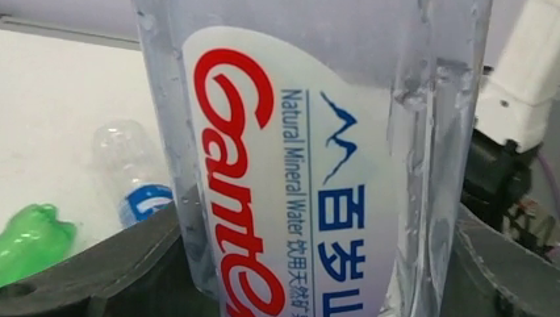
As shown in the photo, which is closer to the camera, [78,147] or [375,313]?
[375,313]

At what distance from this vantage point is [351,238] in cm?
7.9

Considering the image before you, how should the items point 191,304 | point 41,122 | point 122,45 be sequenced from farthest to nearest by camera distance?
point 122,45 → point 41,122 → point 191,304

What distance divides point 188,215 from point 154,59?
26 mm

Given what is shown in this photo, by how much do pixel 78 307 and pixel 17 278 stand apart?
0.514m

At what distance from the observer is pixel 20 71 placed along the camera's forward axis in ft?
2.645

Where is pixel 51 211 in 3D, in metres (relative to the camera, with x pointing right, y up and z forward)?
(-0.216, -0.049, 0.576)

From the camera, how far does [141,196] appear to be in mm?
577

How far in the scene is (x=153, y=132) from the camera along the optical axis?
725mm

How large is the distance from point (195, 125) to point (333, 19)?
0.080 ft

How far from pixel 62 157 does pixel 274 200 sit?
0.670 m

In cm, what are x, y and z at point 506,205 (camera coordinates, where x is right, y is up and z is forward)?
(22.5, -4.7, 54.7)

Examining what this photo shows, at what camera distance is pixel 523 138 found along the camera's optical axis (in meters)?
0.502

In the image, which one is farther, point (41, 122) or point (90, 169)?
point (41, 122)

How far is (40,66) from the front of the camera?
0.818m

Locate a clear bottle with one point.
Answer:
(314, 194)

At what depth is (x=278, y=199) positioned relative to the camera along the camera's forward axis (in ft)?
0.249

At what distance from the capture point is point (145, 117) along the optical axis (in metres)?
0.748
